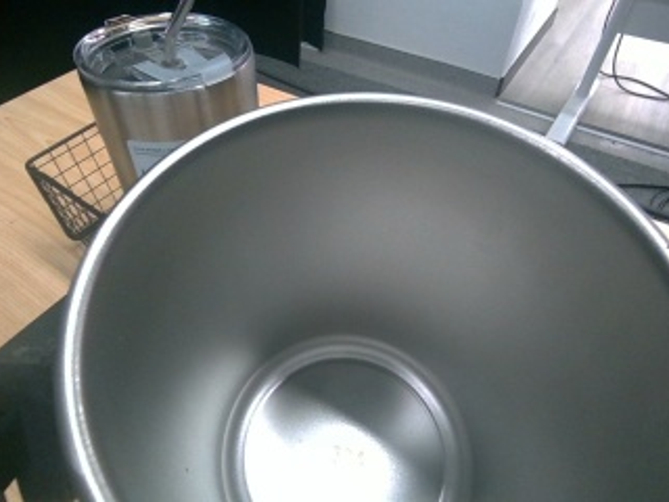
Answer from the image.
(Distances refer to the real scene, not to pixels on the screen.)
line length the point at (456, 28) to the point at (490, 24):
5in.
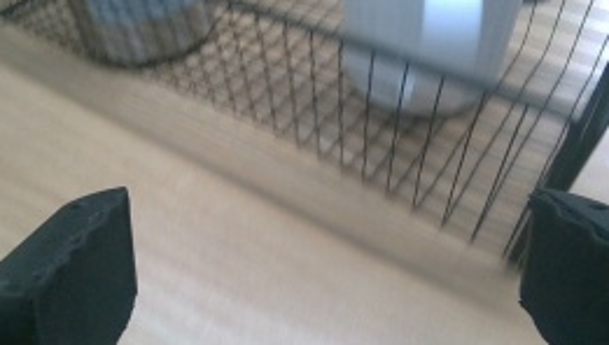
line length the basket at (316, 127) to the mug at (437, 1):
4in.
